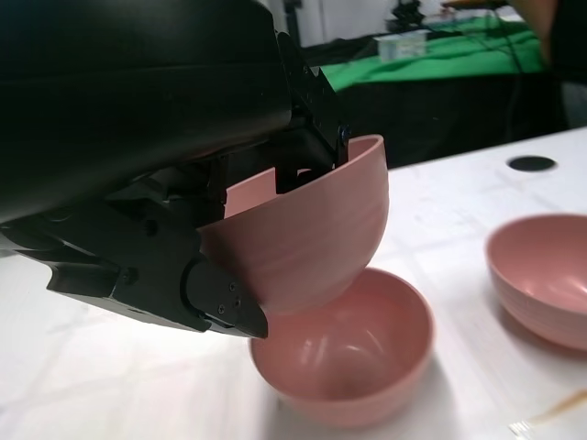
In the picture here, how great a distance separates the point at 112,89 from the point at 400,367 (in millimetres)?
252

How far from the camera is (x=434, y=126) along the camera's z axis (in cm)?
79.8

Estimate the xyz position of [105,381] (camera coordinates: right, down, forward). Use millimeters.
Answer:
(-165, 138, 307)

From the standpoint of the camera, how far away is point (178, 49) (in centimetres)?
6.9

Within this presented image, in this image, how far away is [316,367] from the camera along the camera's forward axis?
0.888 feet

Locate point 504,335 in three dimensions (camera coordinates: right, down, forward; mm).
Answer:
(157, 88, 275)

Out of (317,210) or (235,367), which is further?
(235,367)

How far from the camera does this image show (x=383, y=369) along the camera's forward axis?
25.9cm

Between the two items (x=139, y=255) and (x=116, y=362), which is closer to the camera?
(x=139, y=255)

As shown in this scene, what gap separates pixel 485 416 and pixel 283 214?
20.3 centimetres

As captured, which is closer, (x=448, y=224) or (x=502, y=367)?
(x=502, y=367)

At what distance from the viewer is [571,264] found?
0.960ft

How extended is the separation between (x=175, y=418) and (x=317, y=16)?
6.075 feet

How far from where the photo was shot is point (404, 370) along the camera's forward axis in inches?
9.82

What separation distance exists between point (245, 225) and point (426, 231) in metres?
0.338

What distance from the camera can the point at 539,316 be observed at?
231 millimetres

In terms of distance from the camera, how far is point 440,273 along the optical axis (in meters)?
0.349

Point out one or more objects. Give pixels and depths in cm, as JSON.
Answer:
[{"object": "held bowl", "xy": [303, 230], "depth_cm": 12.7}]
